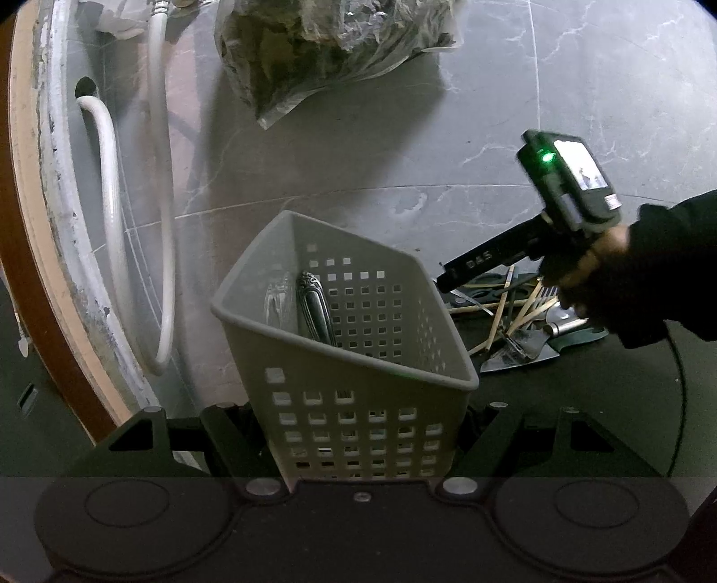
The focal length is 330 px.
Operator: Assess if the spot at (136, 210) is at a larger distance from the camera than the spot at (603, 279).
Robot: yes
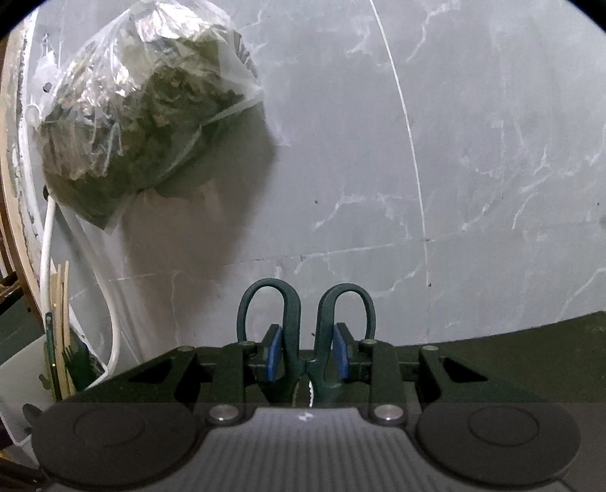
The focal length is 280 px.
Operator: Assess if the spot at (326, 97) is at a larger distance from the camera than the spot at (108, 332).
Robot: no
